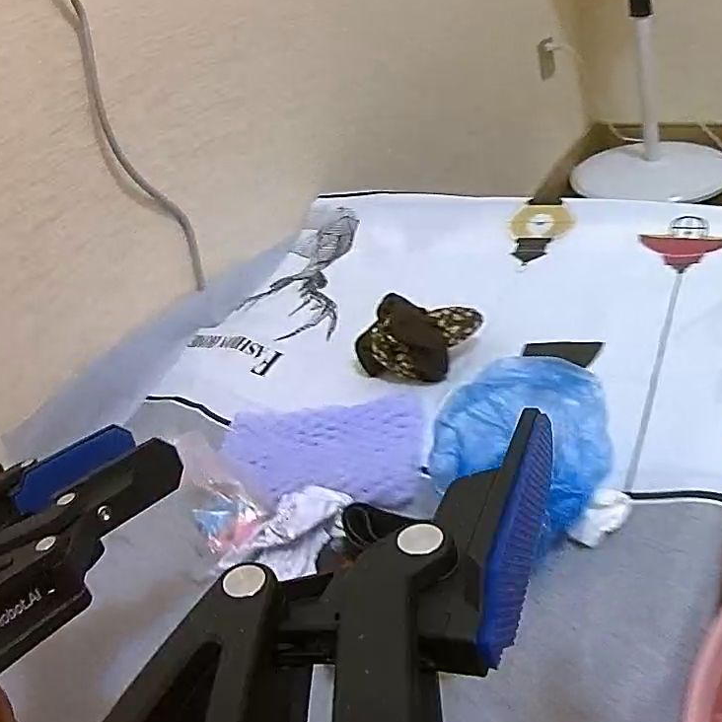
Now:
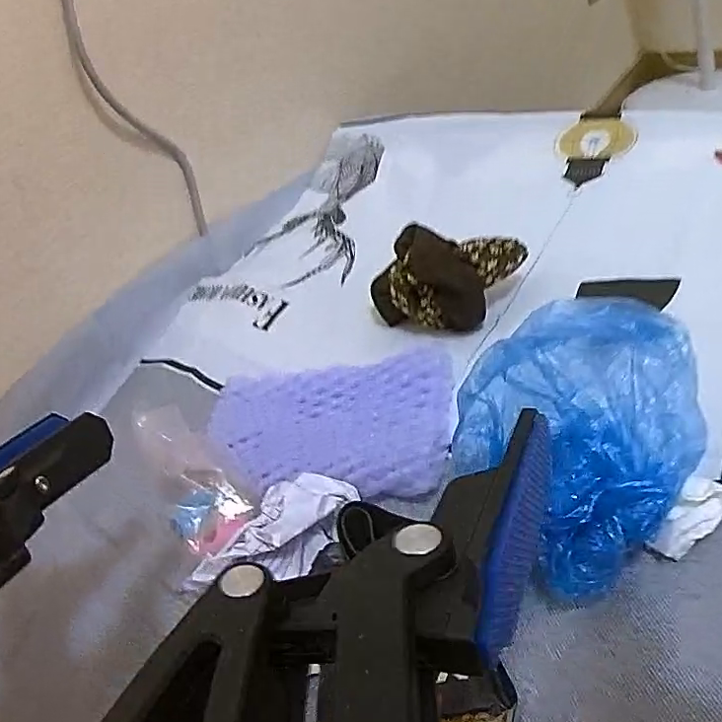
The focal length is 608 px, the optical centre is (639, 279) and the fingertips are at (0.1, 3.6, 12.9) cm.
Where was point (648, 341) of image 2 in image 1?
[570, 388]
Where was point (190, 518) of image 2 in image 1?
[214, 520]
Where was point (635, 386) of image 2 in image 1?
[560, 419]
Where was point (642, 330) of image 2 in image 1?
[565, 380]
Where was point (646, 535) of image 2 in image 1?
[567, 526]
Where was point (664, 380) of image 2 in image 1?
[581, 416]
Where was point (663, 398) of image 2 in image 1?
[580, 429]
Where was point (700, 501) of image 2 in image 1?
[608, 505]
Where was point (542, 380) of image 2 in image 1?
[494, 414]
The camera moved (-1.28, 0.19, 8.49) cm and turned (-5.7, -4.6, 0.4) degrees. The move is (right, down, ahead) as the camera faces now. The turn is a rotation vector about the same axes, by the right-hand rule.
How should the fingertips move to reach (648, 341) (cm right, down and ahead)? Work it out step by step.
In image 1: (570, 388)
Lens distortion: small
Without the rotation = (570, 388) rotated by (5.7, 4.6, -0.4) degrees = (620, 326)
Disparity in x = 620 − 648 = -28 px
Pixels from centre = 620 − 639 = -19 px
Depth = (focal length × move right − pixels from centre × move ahead) ÷ disparity = (608 × (-1.28) − (-19) × 8.49) ÷ (-28) = (-778.24 − (-161.31)) ÷ (-28) = -616.93 ÷ (-28) = 22.0 cm
Right of the camera = (x − centre x) × depth ÷ focal length = (648 − 639) × 22.0 ÷ 608 = 0.3 cm
Down from the camera = (y − centre y) × depth ÷ focal length = (341 − 279) × 22.0 ÷ 608 = 2.2 cm
Offset = (right, down, depth) − fingertips = (0.3, 2.2, 22.0) − (0.1, 3.6, 12.9) = (0.2, -1.4, 9.1) cm
If I closed now, would that point be between the fingertips? no
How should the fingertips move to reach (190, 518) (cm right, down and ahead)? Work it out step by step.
In image 1: (214, 520)
Lens distortion: large, but it mostly cancels out here
Without the rotation = (214, 520) rotated by (5.7, 4.6, -0.4) degrees = (296, 445)
Disparity in x = 296 − 190 = 106 px
Pixels from centre = 296 − 639 = -343 px
Depth = (focal length × move right − pixels from centre × move ahead) ÷ disparity = (608 × (-1.28) − (-343) × 8.49) ÷ 106 = (-778.24 − (-2912.07)) ÷ 106 = 2133.83 ÷ 106 = 20.1 cm
Right of the camera ≈ -20.1 cm
Down from the camera ≈ 10.7 cm
Offset = (right, down, depth) − fingertips = (-20.1, 10.7, 20.1) − (0.1, 3.6, 12.9) = (-20.2, 7.1, 7.2) cm
If I closed now, would that point be between the fingertips? no
